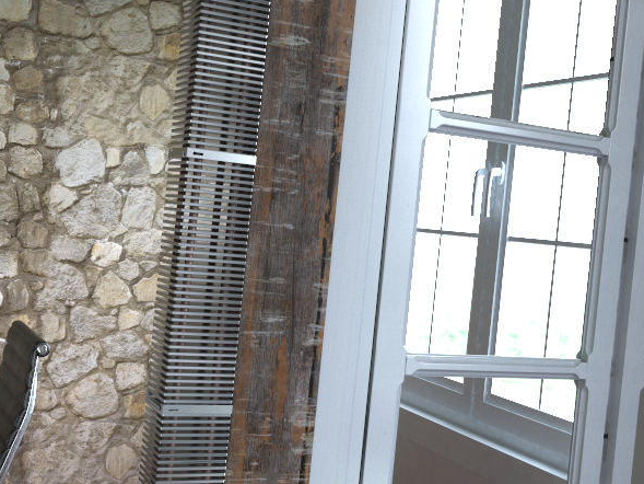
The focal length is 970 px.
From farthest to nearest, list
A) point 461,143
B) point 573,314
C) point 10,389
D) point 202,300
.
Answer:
point 10,389 > point 573,314 > point 461,143 > point 202,300

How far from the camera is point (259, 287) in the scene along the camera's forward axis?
156cm

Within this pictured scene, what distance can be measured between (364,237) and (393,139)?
174 mm

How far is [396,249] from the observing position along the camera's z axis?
167cm

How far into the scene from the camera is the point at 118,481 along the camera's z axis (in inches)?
178

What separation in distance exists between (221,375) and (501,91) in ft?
2.36

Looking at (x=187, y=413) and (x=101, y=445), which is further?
(x=101, y=445)

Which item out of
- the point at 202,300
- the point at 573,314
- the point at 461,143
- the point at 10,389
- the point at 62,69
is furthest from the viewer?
the point at 62,69

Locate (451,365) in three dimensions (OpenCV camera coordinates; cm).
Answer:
(23, 22, 173)

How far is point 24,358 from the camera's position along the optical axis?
255cm

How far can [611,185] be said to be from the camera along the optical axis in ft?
6.09

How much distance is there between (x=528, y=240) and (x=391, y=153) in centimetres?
34

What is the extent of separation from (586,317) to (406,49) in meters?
0.64

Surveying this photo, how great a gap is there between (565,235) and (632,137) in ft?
0.78

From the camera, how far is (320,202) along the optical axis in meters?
1.60

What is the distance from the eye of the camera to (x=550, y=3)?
179 centimetres

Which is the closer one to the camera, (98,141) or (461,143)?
(461,143)

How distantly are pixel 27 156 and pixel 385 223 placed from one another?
2.98 metres

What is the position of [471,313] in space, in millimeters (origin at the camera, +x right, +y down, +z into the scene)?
(272, 130, 1758)

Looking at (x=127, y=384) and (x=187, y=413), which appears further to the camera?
(x=127, y=384)

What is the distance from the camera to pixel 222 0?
58.9 inches

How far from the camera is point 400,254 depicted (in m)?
1.67

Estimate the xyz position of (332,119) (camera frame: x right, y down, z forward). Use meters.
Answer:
(0.02, -0.20, 1.60)
